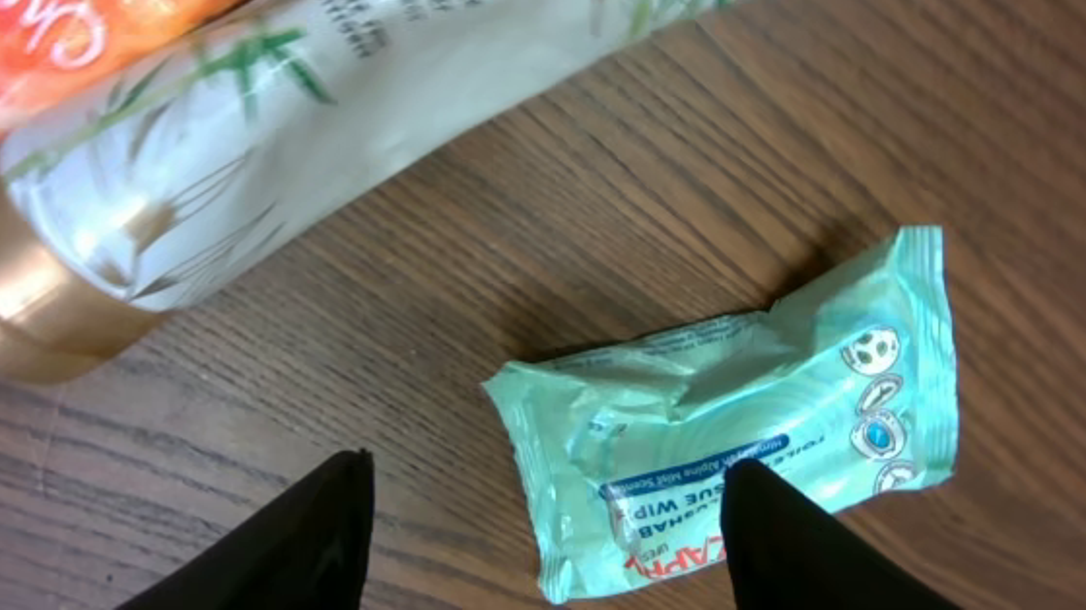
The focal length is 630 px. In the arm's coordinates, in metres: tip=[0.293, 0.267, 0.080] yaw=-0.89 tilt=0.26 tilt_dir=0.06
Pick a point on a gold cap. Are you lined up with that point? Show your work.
Gold cap: at (32, 288)
Where the gripper would land: (503, 314)
Offset right in the picture ≈ -0.092 m
Offset up in the picture ≈ 0.023 m
Picture right, in the arm's axes = (cos(yaw), sin(yaw)) = (cos(-0.89), sin(-0.89)) = (0.629, -0.777)
Picture up, in the arm's axes = (-sin(yaw), cos(yaw)) = (0.777, 0.629)
Move = offset right × picture right + offset up × picture up = -0.092 × (0.629, -0.777) + 0.023 × (0.777, 0.629) = (-0.040, 0.086) m
New position = tip + move = (0.293, 0.267) + (-0.040, 0.086) = (0.253, 0.353) m
Length of the move = √((-0.040)² + 0.086²) = 0.095 m
Lined up (within 0.02 m)? 0.095 ≥ 0.02, so no
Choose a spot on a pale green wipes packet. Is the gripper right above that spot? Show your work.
Pale green wipes packet: at (750, 405)
Where the gripper would land: (503, 314)
Offset right in the picture ≈ 0.061 m
Offset up in the picture ≈ -0.017 m
Picture right, in the arm's axes = (cos(yaw), sin(yaw)) = (cos(-0.89), sin(-0.89)) = (0.629, -0.777)
Picture up, in the arm's axes = (-sin(yaw), cos(yaw)) = (0.777, 0.629)
Move = offset right × picture right + offset up × picture up = 0.061 × (0.629, -0.777) + (-0.017) × (0.777, 0.629) = (0.025, -0.058) m
New position = tip + move = (0.293, 0.267) + (0.025, -0.058) = (0.318, 0.209) m
Length of the move = √(0.025² + (-0.058)²) = 0.063 m
Lined up (within 0.02 m)? 0.063 ≥ 0.02, so no
